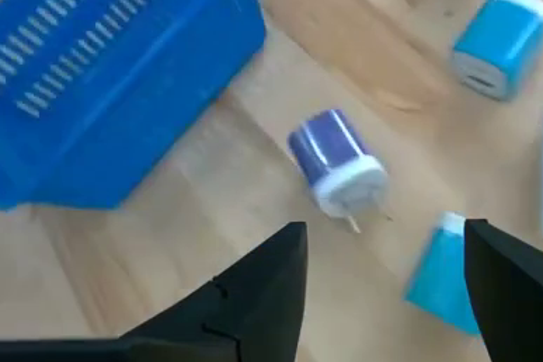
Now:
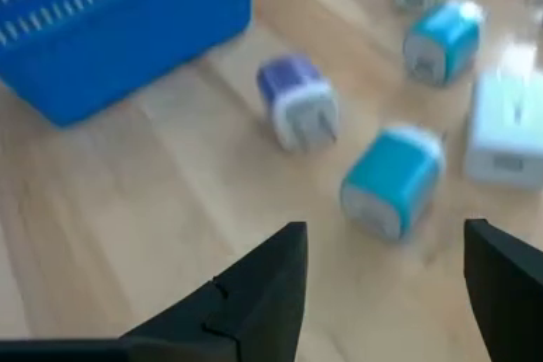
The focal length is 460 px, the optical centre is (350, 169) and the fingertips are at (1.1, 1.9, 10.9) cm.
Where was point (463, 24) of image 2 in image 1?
[525, 31]
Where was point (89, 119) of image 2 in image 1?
[133, 194]
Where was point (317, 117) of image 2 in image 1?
[366, 194]
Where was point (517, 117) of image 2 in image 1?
out of view
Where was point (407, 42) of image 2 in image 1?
[456, 52]
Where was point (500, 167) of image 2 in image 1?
out of view
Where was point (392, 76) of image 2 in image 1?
[440, 86]
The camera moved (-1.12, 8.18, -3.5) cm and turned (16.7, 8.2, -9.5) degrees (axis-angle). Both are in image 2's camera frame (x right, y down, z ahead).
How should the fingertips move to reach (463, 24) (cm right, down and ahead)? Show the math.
Match in image 1: (525, 31)
Lens distortion: small
With the camera's turn undone = (525, 31) rotated by (-16.7, -8.2, 9.5) degrees = (456, 194)
Shift in y = 194 − 24 = 170 px
Pixels from centre = 194 − 169 = 25 px
Depth = (focal length × move down − pixels from centre × move ahead) ÷ shift = (460 × 8.18 − 25 × (-3.5)) ÷ 170 = (3762.8 − (-87.5)) ÷ 170 = 3850.3 ÷ 170 = 22.6 cm
Right of the camera = (x − centre x) × depth ÷ focal length = (463 − 350) × 22.6 ÷ 460 = 5.6 cm
Down from the camera = (y − centre y) × depth ÷ focal length = (24 − 169) × 22.6 ÷ 460 = -7.1 cm
Offset = (right, down, depth) − fingertips = (5.6, -7.1, 22.6) − (1.1, 1.9, 10.9) = (4.5, -9.0, 11.7) cm
Between the fingers? no
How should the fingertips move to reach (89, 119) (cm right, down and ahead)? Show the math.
Match in image 1: (133, 194)
Lens distortion: small
With the camera's turn undone = (133, 194) rotated by (-16.7, -8.2, 9.5) degrees = (18, 294)
Shift in y = 294 − 119 = 175 px
Pixels from centre = 294 − 169 = 125 px
Depth = (focal length × move down − pixels from centre × move ahead) ÷ shift = (460 × 8.18 − 125 × (-3.5)) ÷ 175 = (3762.8 − (-437.5)) ÷ 175 = 4200.3 ÷ 175 = 24.0 cm
Right of the camera ≈ -13.8 cm
Down from the camera ≈ -2.6 cm
Offset = (right, down, depth) − fingertips = (-13.8, -2.6, 24.0) − (1.1, 1.9, 10.9) = (-14.9, -4.5, 13.1) cm
Between the fingers? no
